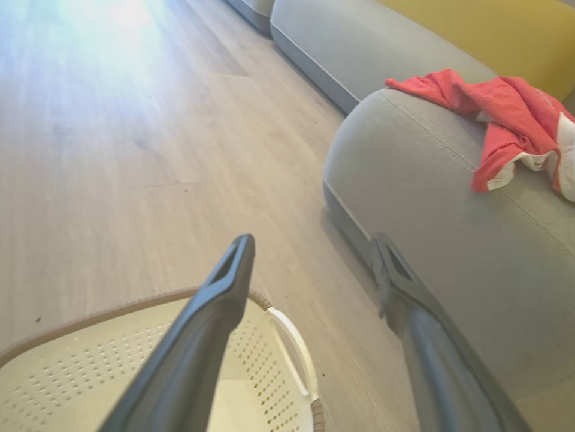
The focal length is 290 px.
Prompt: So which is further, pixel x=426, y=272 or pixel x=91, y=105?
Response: pixel x=91, y=105

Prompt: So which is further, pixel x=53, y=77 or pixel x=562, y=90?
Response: pixel x=562, y=90

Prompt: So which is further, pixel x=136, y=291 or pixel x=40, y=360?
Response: pixel x=136, y=291

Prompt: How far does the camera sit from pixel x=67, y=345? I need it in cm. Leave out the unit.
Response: 31.5

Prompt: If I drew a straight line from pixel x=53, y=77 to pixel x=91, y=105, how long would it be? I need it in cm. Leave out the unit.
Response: 17.4

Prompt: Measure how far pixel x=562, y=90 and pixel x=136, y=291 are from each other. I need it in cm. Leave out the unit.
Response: 179.2

